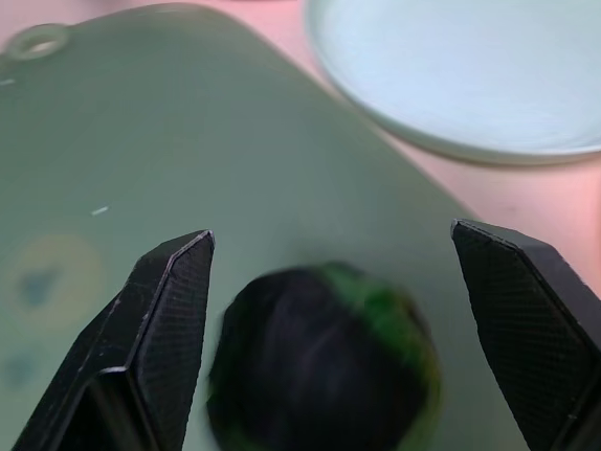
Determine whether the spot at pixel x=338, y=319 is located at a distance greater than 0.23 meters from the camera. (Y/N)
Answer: N
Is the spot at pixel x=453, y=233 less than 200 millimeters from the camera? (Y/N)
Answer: Y
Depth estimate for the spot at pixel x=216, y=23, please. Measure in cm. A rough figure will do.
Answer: 25 centimeters
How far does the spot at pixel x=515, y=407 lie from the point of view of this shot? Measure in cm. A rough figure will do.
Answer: 8 centimeters
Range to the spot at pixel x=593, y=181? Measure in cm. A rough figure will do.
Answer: 18 centimeters
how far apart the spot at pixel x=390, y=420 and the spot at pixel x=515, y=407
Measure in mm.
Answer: 28 millimeters
